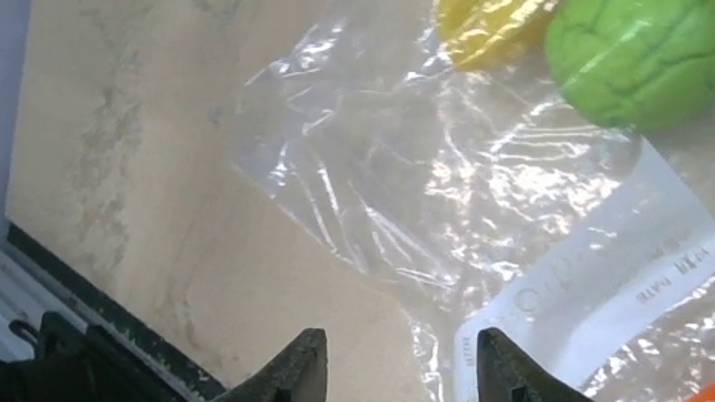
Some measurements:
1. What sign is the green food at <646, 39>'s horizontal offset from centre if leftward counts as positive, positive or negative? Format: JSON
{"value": "negative"}
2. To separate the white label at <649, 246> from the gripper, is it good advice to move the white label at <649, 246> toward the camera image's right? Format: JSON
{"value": "yes"}
